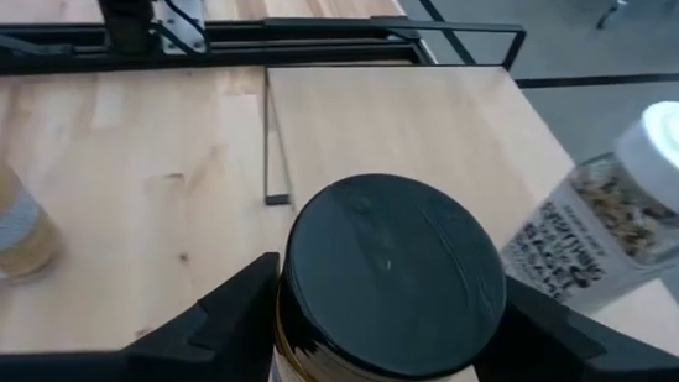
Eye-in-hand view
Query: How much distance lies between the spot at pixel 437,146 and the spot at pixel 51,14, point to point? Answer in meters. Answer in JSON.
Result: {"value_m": 0.564}
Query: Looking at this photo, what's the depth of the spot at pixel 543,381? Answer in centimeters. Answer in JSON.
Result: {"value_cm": 6.8}
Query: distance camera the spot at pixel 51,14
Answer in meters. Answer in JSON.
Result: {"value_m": 0.535}
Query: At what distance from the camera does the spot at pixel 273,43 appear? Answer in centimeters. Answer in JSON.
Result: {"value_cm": 54.0}
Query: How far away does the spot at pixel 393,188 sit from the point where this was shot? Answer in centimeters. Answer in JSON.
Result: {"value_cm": 8.7}
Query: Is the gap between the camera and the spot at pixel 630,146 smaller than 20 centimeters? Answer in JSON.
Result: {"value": true}
